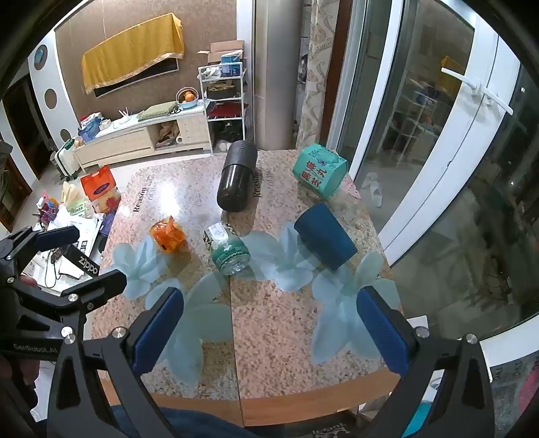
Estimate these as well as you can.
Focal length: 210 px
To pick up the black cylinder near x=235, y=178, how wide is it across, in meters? Probably around 0.076 meters.
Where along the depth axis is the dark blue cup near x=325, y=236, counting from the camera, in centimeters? It's 35.5 centimeters away.
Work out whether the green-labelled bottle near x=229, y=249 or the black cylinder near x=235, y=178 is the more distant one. The black cylinder, I'd say.
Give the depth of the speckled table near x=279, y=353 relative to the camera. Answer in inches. Estimated at 11.6 inches.
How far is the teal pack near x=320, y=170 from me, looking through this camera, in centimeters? Around 41.7 centimeters.
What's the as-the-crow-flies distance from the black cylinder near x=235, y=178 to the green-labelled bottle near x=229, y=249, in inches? About 6.5 inches apart.
